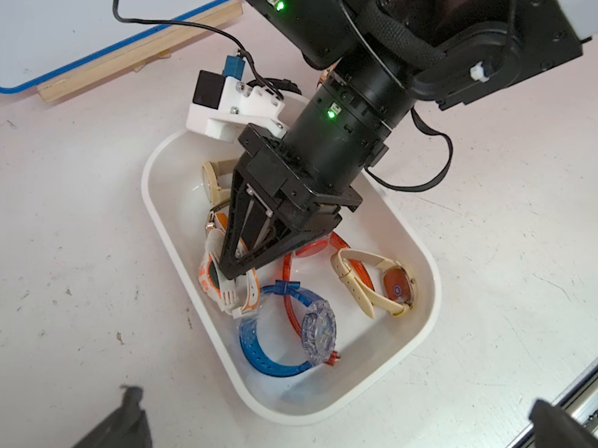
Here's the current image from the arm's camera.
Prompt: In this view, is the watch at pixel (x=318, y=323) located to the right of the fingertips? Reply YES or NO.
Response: NO

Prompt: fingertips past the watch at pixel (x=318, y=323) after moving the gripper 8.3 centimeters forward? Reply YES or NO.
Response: NO

